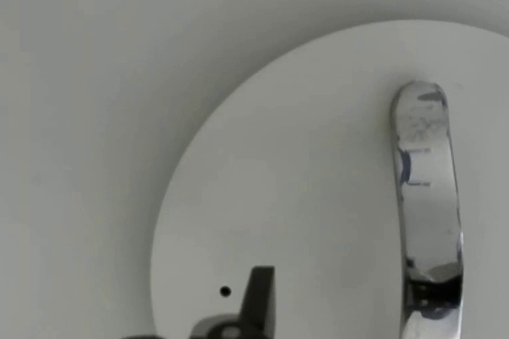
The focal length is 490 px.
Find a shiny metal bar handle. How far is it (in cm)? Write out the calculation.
Position in the image: (432, 240)
Opposite edges: (402, 236), (462, 236)
Size in the image = 462 - 402 = 60 px
Real size: about 2.1 cm
Distance from the camera = focal length * real size / size in the image = 490 * 2.1 / 60 = 17.1 cm
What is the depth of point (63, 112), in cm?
19.3
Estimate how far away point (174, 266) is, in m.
0.19
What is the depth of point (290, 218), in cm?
19.3
